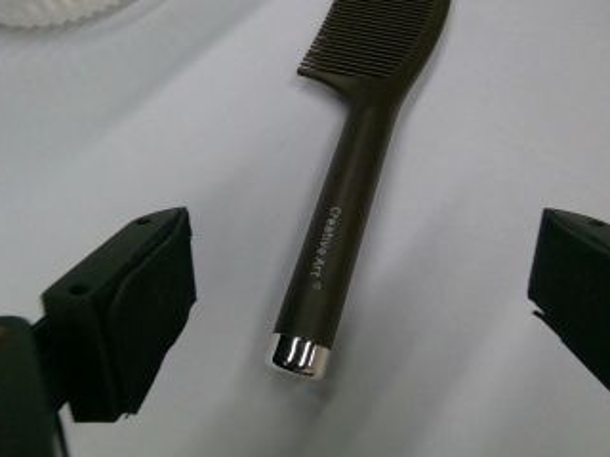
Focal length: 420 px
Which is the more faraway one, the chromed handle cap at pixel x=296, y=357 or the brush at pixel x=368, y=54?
brush
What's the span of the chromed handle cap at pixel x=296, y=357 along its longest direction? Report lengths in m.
0.017
